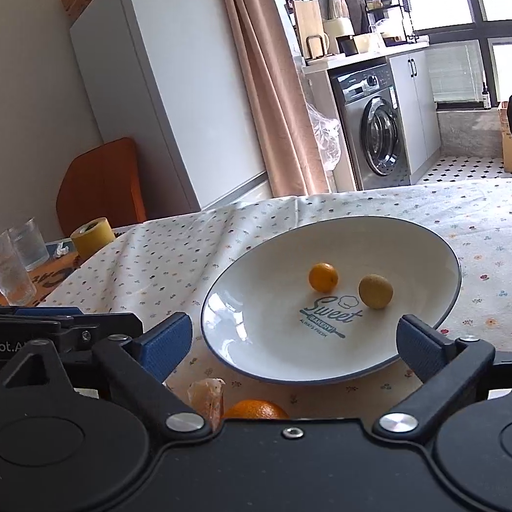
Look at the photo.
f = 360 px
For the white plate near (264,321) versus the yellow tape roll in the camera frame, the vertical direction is down.
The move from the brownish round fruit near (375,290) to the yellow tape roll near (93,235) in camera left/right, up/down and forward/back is 417 mm to the left, 38 mm up and 299 mm forward.
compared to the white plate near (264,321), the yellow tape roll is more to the left in this shot.
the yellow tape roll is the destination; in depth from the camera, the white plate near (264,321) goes farther
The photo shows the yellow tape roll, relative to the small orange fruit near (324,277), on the left.
